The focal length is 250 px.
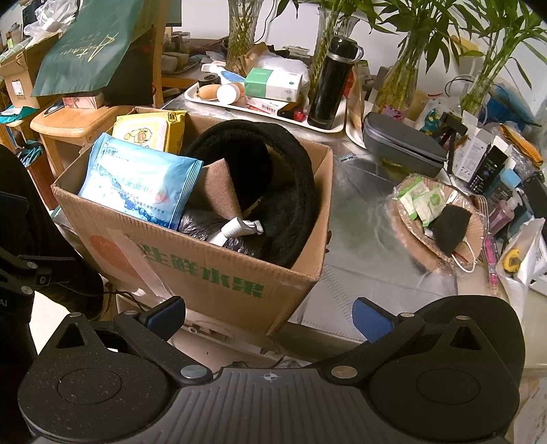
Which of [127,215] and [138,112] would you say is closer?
[127,215]

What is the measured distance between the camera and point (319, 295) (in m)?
0.354

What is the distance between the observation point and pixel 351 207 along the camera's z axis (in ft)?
1.494

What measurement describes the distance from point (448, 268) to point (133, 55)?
1.057 metres

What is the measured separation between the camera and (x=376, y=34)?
0.781m

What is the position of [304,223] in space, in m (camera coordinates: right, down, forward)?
(0.028, -0.012, 0.218)

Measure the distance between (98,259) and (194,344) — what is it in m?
0.489

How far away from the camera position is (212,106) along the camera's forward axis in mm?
583

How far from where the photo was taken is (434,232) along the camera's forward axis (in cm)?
41.8

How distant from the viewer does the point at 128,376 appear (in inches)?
1.90

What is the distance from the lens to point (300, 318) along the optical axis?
0.329m

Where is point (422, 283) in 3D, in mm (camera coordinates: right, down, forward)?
(261, 80, 383)

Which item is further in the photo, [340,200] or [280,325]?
[340,200]

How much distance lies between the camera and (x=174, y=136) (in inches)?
9.78

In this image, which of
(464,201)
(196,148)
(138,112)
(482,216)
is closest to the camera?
(196,148)

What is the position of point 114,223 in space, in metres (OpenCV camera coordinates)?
(-0.132, -0.011, 0.186)

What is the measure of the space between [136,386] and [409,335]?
0.080 m

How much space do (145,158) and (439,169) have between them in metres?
0.572

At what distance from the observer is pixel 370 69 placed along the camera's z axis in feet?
2.988

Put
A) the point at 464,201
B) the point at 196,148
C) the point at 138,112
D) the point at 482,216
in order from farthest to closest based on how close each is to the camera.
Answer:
the point at 464,201 > the point at 482,216 > the point at 138,112 > the point at 196,148

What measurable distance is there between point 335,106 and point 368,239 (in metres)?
0.329

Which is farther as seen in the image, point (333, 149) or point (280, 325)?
point (333, 149)

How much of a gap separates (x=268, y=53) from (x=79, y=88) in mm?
605
